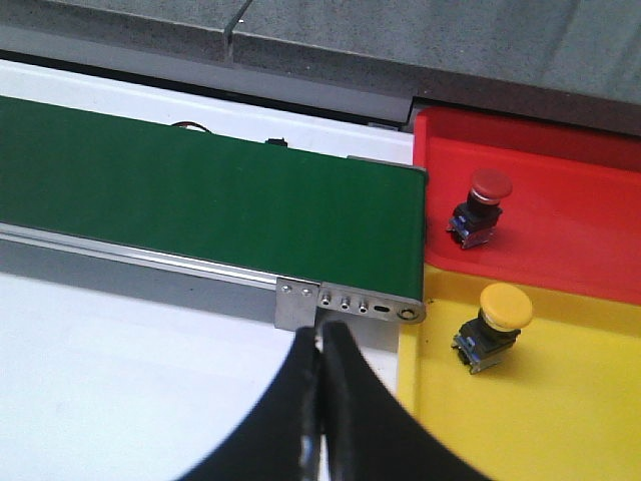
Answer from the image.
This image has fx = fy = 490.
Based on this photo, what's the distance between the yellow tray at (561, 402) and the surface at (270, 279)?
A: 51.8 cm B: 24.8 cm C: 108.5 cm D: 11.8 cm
B
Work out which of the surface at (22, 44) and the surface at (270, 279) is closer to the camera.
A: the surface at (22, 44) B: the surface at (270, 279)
B
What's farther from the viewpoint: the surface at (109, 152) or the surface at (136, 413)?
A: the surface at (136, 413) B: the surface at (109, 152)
B
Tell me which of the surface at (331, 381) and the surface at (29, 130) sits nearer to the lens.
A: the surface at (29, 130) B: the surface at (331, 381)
B
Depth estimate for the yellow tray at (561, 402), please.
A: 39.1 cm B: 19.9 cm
A
